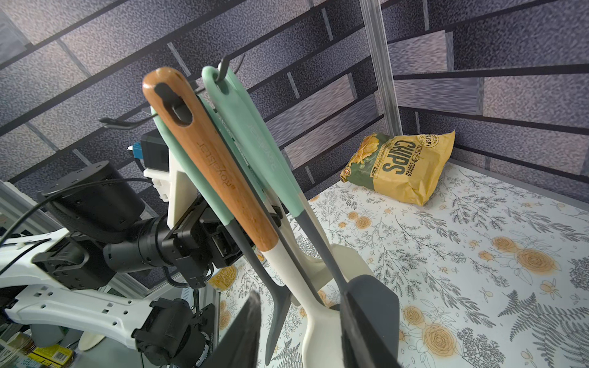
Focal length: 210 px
the wooden handle est. width - 2.0cm
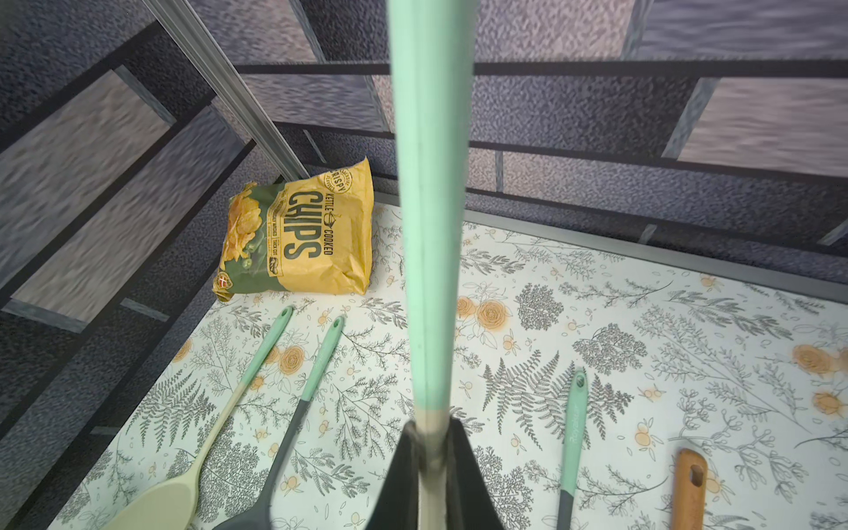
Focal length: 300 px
the chips bag est. width - 21.0cm
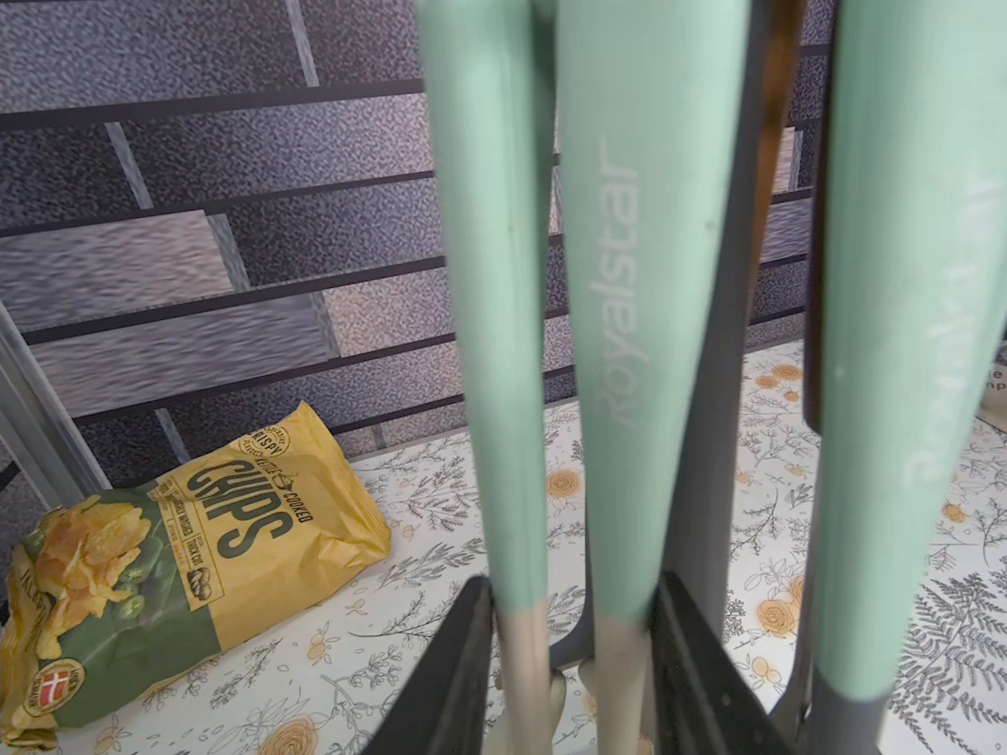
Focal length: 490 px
the bag at column 176, row 565 est. width - 15.2cm
